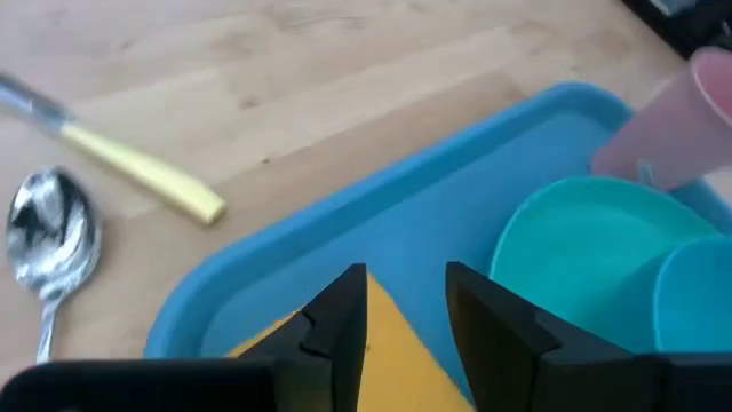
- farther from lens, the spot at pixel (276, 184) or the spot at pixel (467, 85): spot at pixel (467, 85)
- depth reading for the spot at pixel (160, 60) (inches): 11
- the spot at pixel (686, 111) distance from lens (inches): 10
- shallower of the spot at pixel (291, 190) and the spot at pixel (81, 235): spot at pixel (81, 235)
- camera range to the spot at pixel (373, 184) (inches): 10
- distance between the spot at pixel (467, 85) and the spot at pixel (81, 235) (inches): 13
